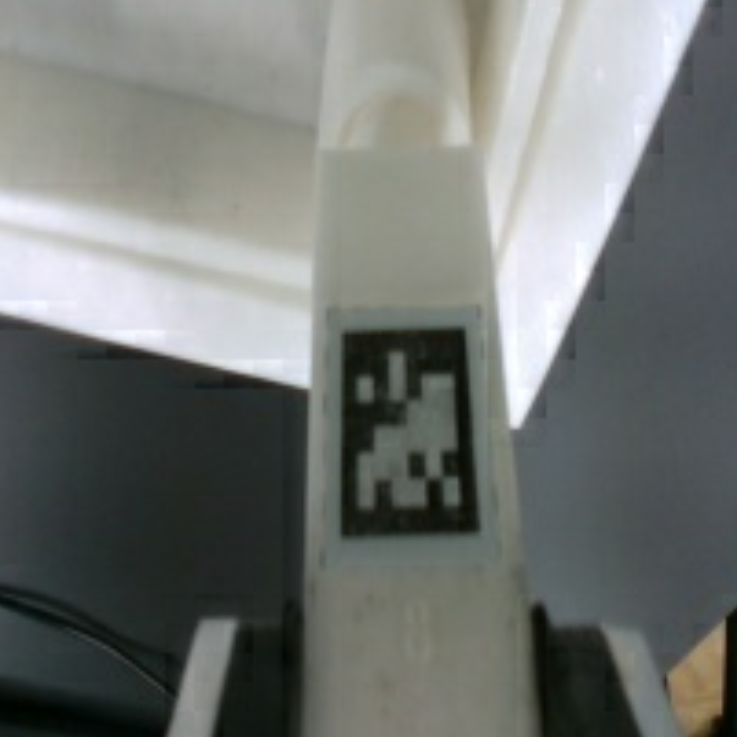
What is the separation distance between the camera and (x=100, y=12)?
14.0 cm

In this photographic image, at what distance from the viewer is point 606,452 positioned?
0.22m

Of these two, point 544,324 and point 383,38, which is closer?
point 383,38

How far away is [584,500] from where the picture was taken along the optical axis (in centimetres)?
23.9

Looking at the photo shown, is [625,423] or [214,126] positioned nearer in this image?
[214,126]

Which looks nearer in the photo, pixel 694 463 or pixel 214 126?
pixel 214 126

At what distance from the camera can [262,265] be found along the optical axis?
0.14 metres

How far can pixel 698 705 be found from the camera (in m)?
1.73

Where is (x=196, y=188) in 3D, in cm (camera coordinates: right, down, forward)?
(-4.2, -2.5, 14.1)

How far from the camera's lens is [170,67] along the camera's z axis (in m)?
0.15

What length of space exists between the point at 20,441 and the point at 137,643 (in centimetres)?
12.8

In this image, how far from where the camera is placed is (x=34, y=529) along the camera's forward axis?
28.1 centimetres

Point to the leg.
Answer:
(408,390)

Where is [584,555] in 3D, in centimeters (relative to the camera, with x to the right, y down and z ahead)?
(9.7, 4.7, 26.1)

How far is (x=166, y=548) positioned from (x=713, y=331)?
23.7cm

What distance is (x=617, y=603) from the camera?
0.28 meters

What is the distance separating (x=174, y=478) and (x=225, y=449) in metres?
0.03
